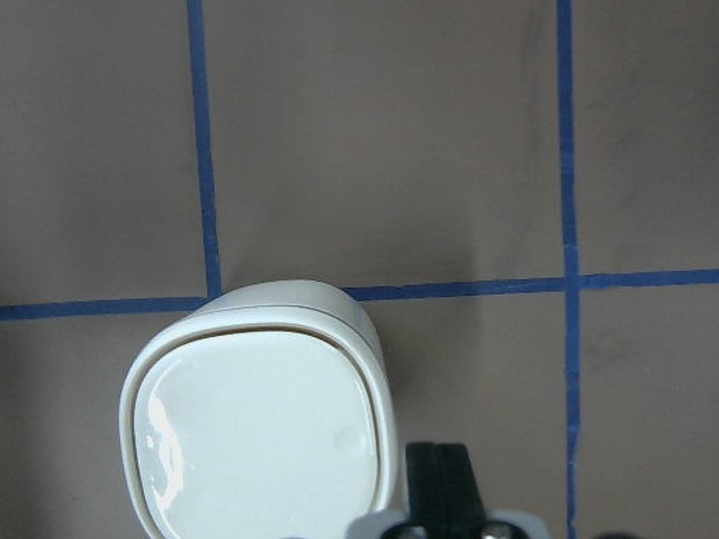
Q: distance from the surface at [546, 134] to the surface at [668, 268]? (in m)
A: 0.124 metres
Q: Kindly provide the distance between the surface at [217, 118] and the surface at [639, 162]. (in m)
A: 0.281 metres
Q: Is the separation between the surface at [217, 118] and the camera under 0.2 metres? Reply YES or NO.
A: NO
Q: 0.6 metres — is the surface at [490, 78] closer than that to the camera? Reply YES or NO.
A: YES
